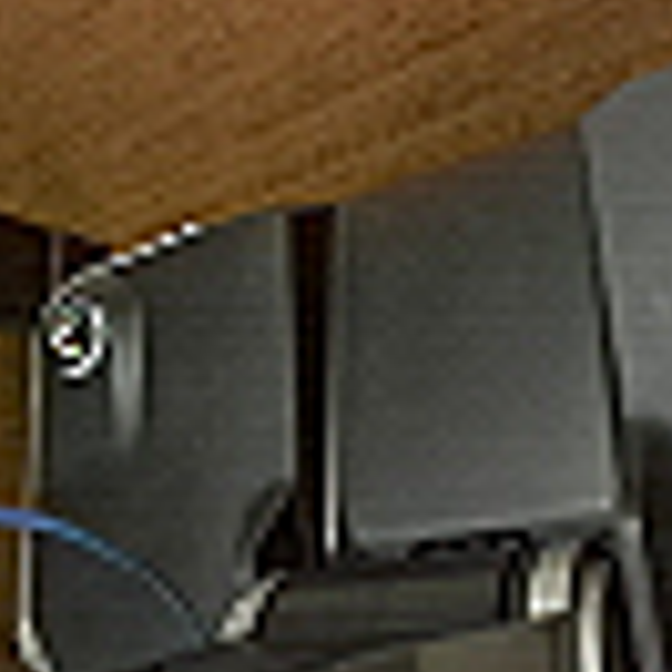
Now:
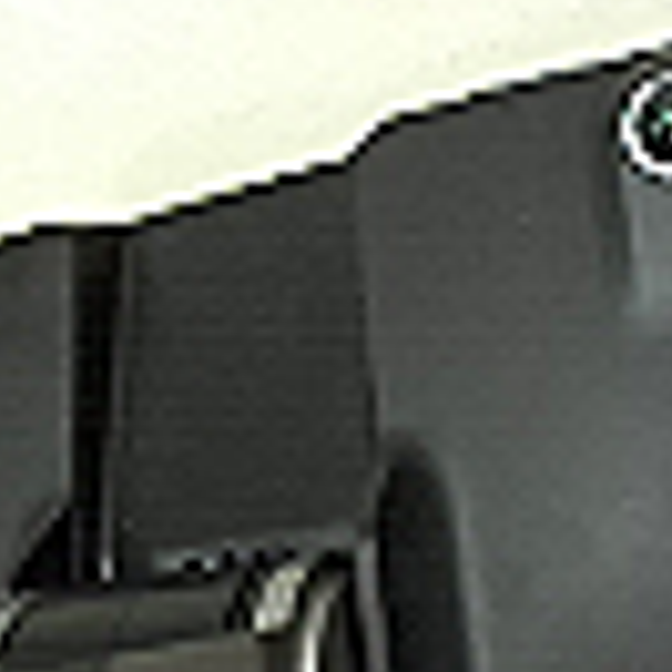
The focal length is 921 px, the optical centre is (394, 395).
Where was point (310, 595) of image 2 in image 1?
[583, 585]
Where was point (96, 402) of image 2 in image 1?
[318, 386]
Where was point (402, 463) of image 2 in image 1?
[655, 445]
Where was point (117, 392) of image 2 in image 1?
[336, 375]
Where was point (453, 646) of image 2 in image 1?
out of view
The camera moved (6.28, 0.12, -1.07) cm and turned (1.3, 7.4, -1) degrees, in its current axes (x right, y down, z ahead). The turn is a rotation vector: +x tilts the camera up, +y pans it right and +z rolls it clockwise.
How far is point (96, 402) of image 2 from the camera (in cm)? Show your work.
In image 1: (318, 386)
Lens distortion: small
Without the rotation = (318, 386) rotated by (-1.3, -7.4, 1) degrees = (196, 405)
Disparity in x = 196 - 96 = 100 px
Pixels from centre = 196 - 394 = -198 px
Depth = (focal length * move right - pixels from centre * move ahead) / disparity = (921 * 6.28 - (-198) * (-1.07)) / 100 = (5783.88 - 211.86) / 100 = 5572.02 / 100 = 55.7 cm
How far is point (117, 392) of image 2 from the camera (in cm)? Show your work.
In image 1: (336, 375)
Lens distortion: small
Without the rotation = (336, 375) rotated by (-1.3, -7.4, 1) degrees = (215, 394)
Disparity in x = 215 - 117 = 98 px
Pixels from centre = 215 - 394 = -179 px
Depth = (focal length * move right - pixels from centre * move ahead) / disparity = (921 * 6.28 - (-179) * (-1.07)) / 98 = (5783.88 - 191.53) / 98 = 5592.35 / 98 = 57.1 cm
